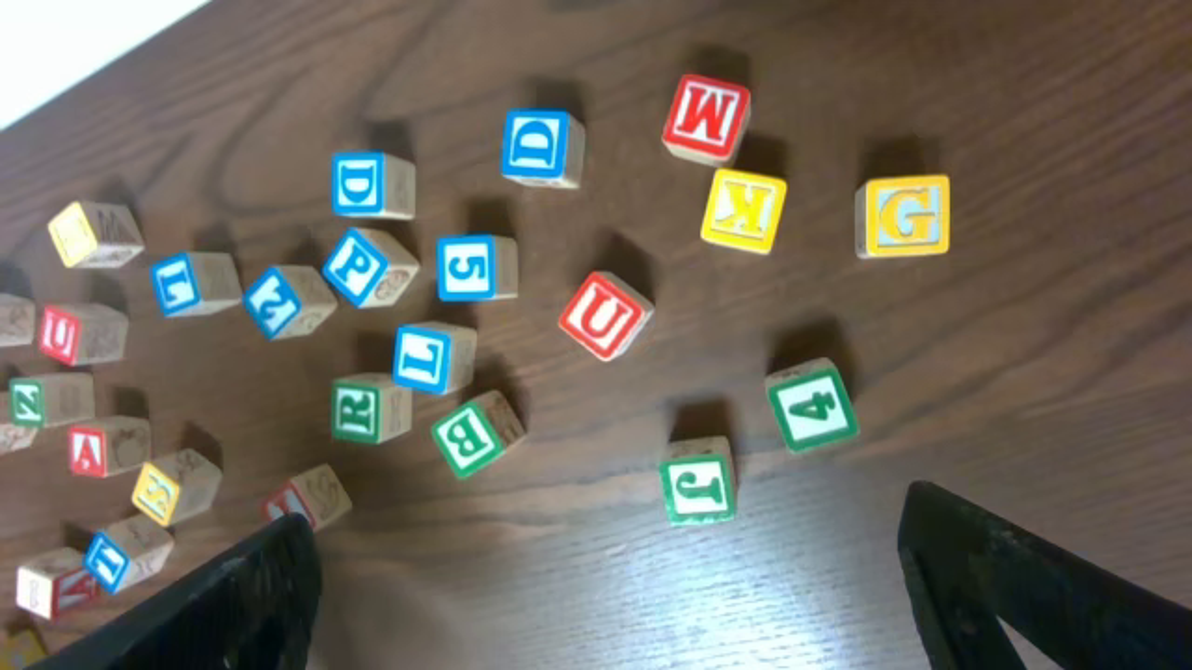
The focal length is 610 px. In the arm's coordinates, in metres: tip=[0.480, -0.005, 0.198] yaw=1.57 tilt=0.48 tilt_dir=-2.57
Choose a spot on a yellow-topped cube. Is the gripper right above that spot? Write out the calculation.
Yellow-topped cube: pixel (94, 229)
Going straight down, the gripper lands at: (706, 392)
Gap right in the picture ≈ -0.355 m
Gap up in the picture ≈ 0.086 m
Picture right, in the arm's axes = (cos(yaw), sin(yaw)) = (cos(1.57), sin(1.57)) = (0.001, 1.000)
Picture up, in the arm's axes = (-sin(yaw), cos(yaw)) = (-1.000, 0.001)
Move = gap right × picture right + gap up × picture up = -0.355 × (0.001, 1.000) + 0.086 × (-1.000, 0.001) = (-0.086, -0.355) m
Target = tip + move = (0.480, -0.005) + (-0.086, -0.355) = (0.394, -0.360) m
Distance to move = √((-0.086)² + (-0.355)²) = 0.365 m
Lined up (within 0.02 m)? 0.365 ≥ 0.02, so no
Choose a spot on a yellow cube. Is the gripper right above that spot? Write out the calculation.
Yellow cube: pixel (747, 196)
Going straight down, the gripper lands at: (706, 392)
Gap right in the picture ≈ 0.019 m
Gap up in the picture ≈ 0.087 m
Picture right, in the arm's axes = (cos(yaw), sin(yaw)) = (cos(1.57), sin(1.57)) = (0.001, 1.000)
Picture up, in the arm's axes = (-sin(yaw), cos(yaw)) = (-1.000, 0.001)
Move = gap right × picture right + gap up × picture up = 0.019 × (0.001, 1.000) + 0.087 × (-1.000, 0.001) = (-0.087, 0.019) m
Target = tip + move = (0.480, -0.005) + (-0.087, 0.019) = (0.393, 0.014) m
Distance to move = √((-0.087)² + 0.019²) = 0.089 m
Lined up (within 0.02 m)? 0.089 ≥ 0.02, so no
